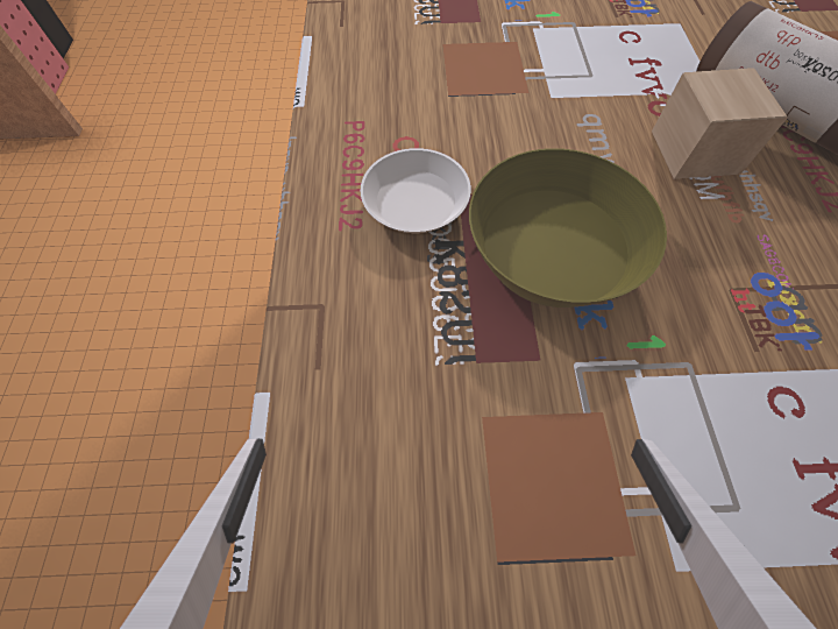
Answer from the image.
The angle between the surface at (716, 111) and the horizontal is 0°.
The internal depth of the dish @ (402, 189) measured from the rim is 1.3 cm.
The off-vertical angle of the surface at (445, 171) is 37°.
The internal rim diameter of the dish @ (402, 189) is 7.7 cm.
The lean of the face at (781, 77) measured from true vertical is 22°.
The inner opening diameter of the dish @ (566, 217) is 12.5 cm.
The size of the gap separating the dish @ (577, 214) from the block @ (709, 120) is 5.9 cm.
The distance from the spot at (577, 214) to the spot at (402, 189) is 13.3 cm.
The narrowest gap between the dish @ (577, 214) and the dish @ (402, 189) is 1.0 cm.
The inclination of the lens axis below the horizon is 62°.
